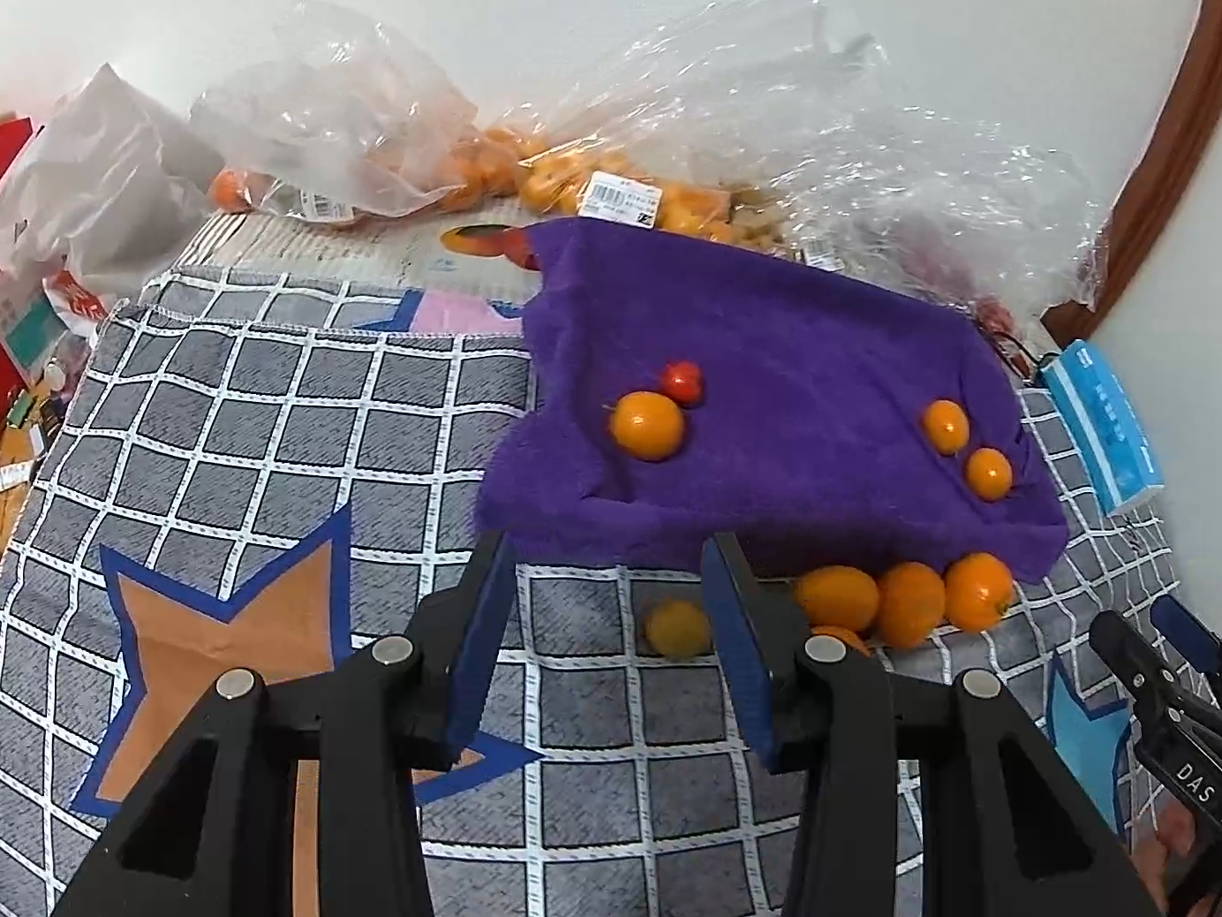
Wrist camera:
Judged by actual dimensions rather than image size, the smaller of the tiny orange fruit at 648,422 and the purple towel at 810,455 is the tiny orange fruit.
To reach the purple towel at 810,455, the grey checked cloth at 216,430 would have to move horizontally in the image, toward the right.
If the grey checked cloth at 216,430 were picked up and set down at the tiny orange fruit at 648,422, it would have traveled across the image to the right.
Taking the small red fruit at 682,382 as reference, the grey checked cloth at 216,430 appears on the left side in the photo.
